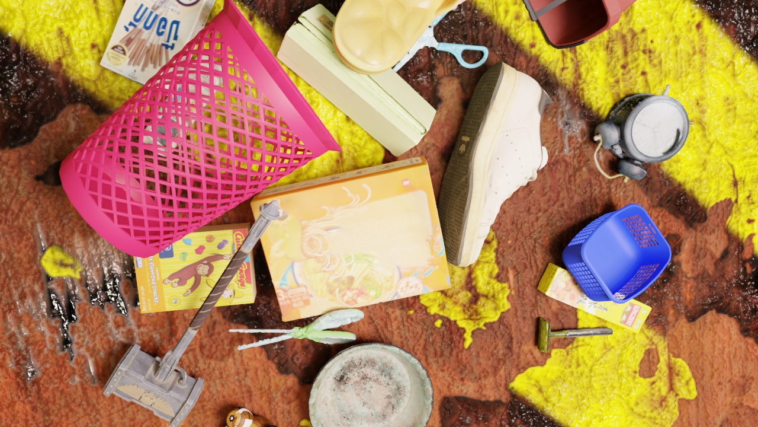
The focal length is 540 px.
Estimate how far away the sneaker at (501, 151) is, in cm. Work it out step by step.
Opposite edges: (526, 73), (457, 266)
Physical size across the line of sight: about 24.5 cm
Size in pixels = sqrt((526 - 457)^2 + (266 - 73)^2) = 205 px
Depth = focal length * physical size / size in pixels = 540 * 24.5 / 205 = 64.5 cm
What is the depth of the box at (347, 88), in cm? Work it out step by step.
Opposite edges: (290, 27), (423, 137)
Physical size across the line of sight: about 19.5 cm
Size in pixels = sqrt((423 - 290)^2 + (137 - 27)^2) = 173 px
Depth = focal length * physical size / size in pixels = 540 * 19.5 / 173 = 60.9 cm
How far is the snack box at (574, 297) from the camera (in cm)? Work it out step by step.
Opposite edges: (542, 276), (644, 321)
Physical size across the line of sight: about 14.8 cm
Size in pixels = sqrt((644 - 542)^2 + (321 - 276)^2) = 111 px
Depth = focal length * physical size / size in pixels = 540 * 14.8 / 111 = 72.0 cm
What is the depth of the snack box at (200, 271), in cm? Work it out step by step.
Opposite edges: (135, 274), (253, 262)
Physical size across the line of sight: about 14.0 cm
Size in pixels = sqrt((253 - 135)^2 + (274 - 262)^2) = 119 px
Depth = focal length * physical size / size in pixels = 540 * 14.0 / 119 = 63.5 cm
